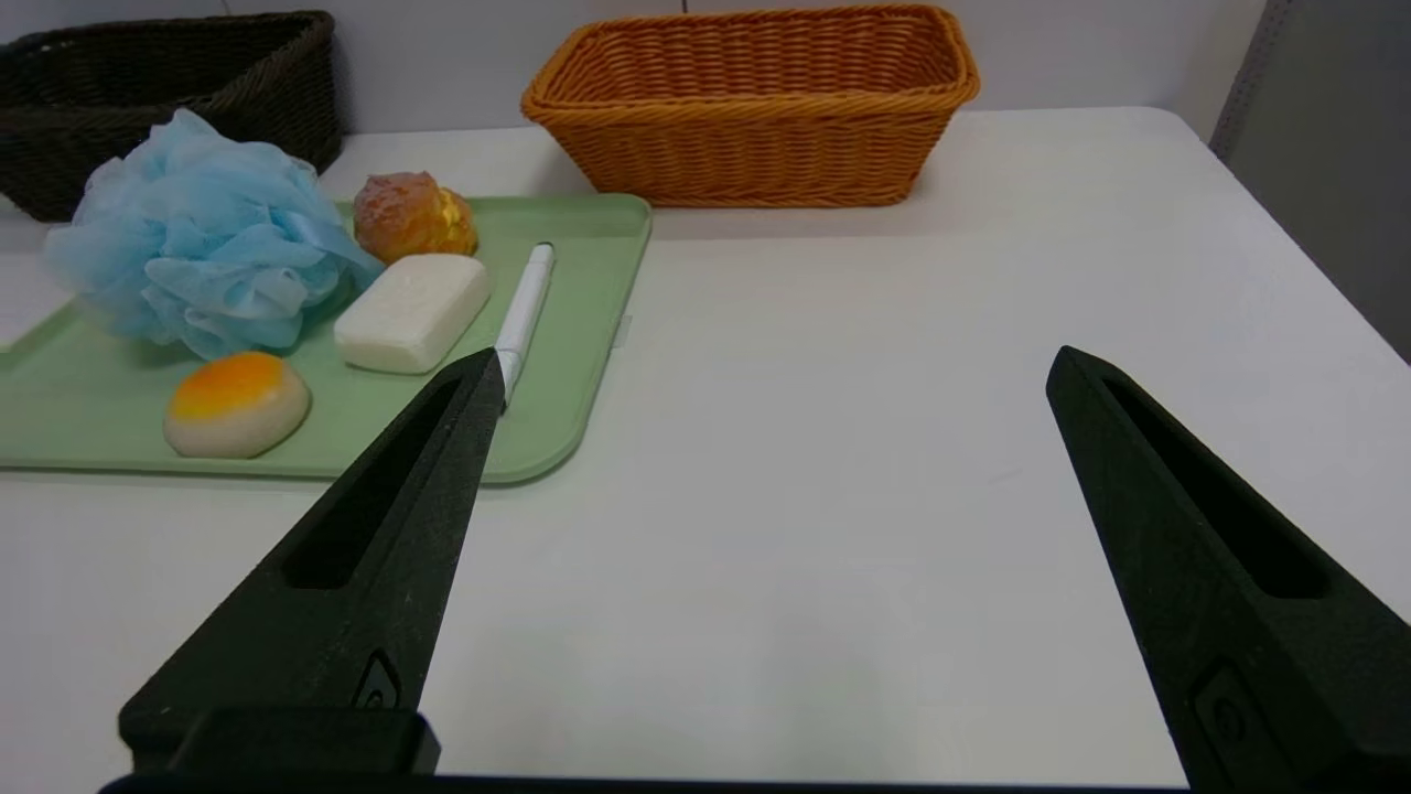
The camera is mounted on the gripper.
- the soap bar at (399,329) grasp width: 90 millimetres
